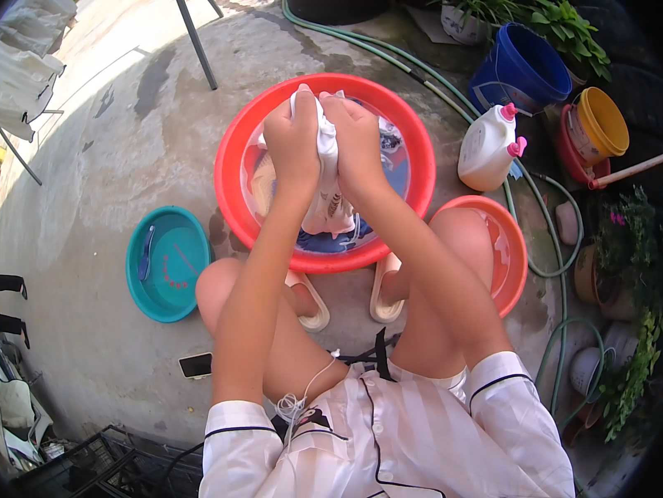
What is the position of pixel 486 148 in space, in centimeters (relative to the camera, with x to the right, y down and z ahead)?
(45.8, -28.9, 60.4)

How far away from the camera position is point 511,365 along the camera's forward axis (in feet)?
0.65

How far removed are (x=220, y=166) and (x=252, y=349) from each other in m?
0.55

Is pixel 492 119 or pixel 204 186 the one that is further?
pixel 204 186

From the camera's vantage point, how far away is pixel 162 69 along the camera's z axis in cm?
90.2

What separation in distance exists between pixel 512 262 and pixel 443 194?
32.0 cm

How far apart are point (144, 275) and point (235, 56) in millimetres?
1026

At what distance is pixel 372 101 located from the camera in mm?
666

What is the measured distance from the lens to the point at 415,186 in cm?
63.4

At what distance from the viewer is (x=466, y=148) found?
0.72m

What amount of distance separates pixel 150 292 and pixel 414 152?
37.05 inches

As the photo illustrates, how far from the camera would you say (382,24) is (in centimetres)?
84.0

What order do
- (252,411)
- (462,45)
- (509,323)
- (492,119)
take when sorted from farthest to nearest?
(462,45) → (509,323) → (492,119) → (252,411)

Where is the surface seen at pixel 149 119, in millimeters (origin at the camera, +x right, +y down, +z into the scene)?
(-850, -613, 859)

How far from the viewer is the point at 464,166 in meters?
0.73

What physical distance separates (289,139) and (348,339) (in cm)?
63.7

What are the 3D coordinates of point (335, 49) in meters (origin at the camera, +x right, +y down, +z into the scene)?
(0.032, -0.845, 0.844)

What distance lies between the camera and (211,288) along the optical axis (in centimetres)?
27.9

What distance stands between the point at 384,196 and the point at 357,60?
93.6cm

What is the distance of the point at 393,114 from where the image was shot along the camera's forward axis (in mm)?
655

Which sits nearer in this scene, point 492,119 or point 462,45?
point 492,119

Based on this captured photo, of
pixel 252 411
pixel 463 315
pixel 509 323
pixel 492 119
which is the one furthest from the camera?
pixel 509 323
